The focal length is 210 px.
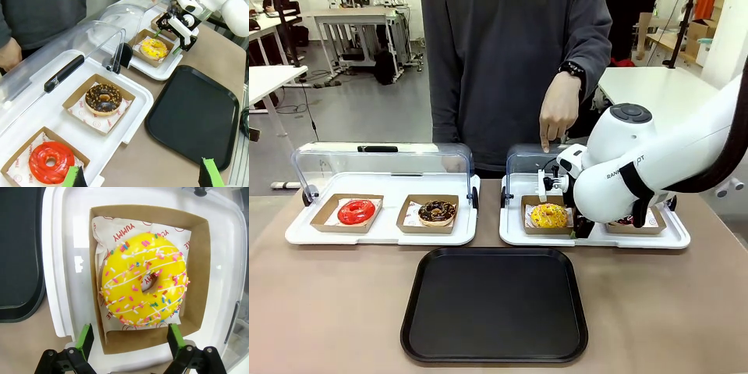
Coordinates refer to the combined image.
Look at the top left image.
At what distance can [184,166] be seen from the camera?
1.606 ft

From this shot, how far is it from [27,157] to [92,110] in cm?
18.8

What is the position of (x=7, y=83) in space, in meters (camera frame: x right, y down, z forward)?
(-0.216, -0.020, 0.353)

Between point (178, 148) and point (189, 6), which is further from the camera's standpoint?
point (189, 6)

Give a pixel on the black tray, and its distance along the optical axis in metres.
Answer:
(194,113), 0.616 metres

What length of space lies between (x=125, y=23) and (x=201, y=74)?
331mm

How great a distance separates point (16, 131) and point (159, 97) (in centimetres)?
39.8

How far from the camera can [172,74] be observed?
69.3 centimetres

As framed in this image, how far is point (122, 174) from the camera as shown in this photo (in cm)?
44.6

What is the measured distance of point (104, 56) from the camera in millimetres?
650

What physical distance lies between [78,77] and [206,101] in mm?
408

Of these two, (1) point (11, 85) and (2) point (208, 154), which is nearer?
(1) point (11, 85)

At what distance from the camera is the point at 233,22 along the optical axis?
0.548 metres

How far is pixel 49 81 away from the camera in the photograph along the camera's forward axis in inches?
12.09

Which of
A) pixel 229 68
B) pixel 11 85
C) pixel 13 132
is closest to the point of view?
pixel 11 85

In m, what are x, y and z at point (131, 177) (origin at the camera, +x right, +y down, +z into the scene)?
(0.015, 0.185, 0.444)

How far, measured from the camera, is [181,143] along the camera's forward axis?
1.760ft

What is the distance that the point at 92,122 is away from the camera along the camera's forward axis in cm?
50.4
